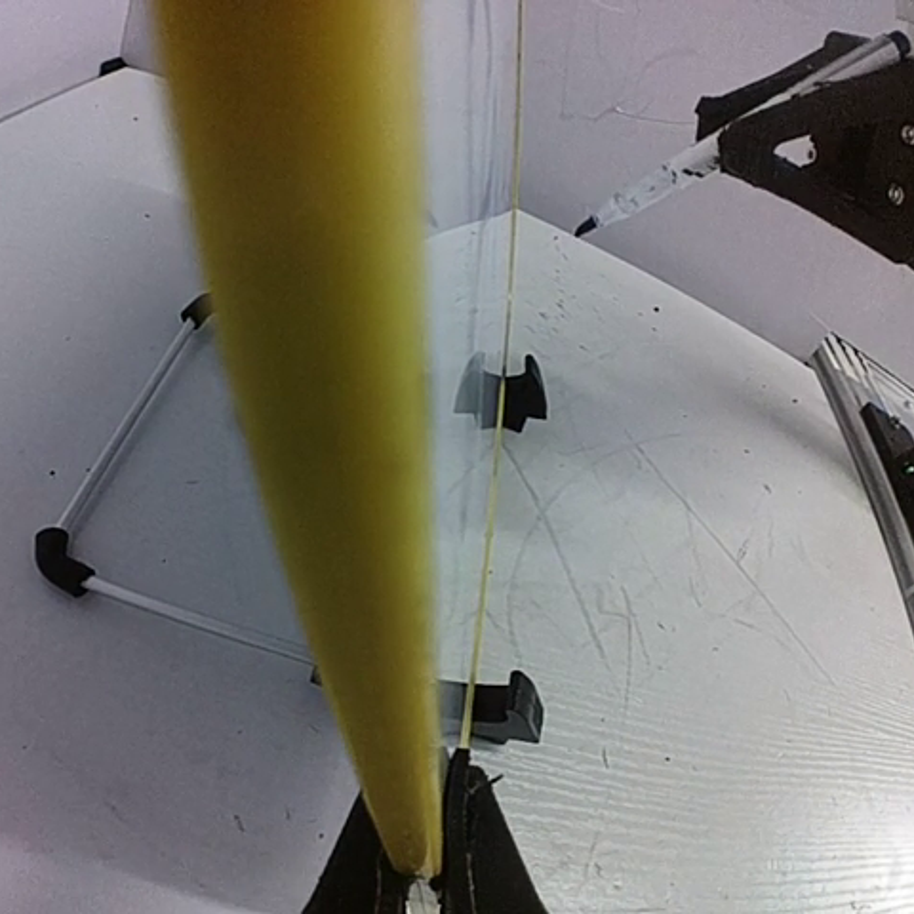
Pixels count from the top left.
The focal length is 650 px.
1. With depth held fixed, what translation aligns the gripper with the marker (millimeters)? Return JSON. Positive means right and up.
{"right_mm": 140, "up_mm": 137}
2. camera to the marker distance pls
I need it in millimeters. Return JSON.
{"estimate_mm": 140}
